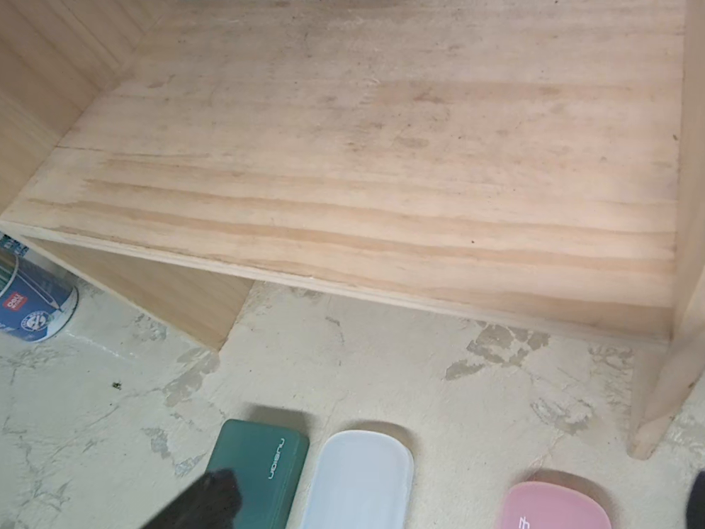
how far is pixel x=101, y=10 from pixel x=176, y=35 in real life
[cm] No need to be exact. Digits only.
4
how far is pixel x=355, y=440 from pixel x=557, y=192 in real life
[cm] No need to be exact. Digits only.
27
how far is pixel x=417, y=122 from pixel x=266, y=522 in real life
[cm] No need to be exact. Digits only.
30
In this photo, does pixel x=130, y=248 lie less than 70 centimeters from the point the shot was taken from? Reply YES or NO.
YES
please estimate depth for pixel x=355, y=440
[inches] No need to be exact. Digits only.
16
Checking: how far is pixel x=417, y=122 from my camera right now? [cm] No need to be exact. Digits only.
25
